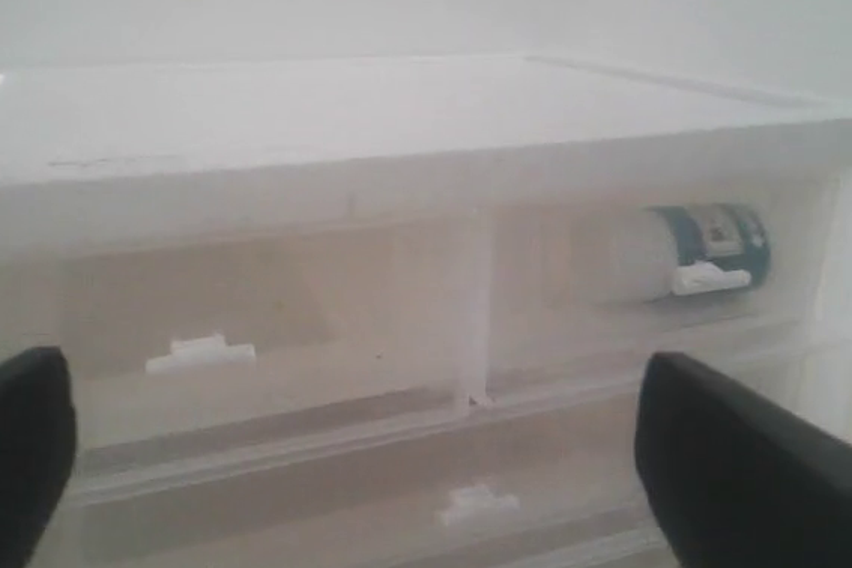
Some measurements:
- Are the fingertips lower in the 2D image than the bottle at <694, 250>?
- yes
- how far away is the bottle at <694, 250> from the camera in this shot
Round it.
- about 11 inches
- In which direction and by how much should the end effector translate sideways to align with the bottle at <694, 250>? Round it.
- 5 inches to the right
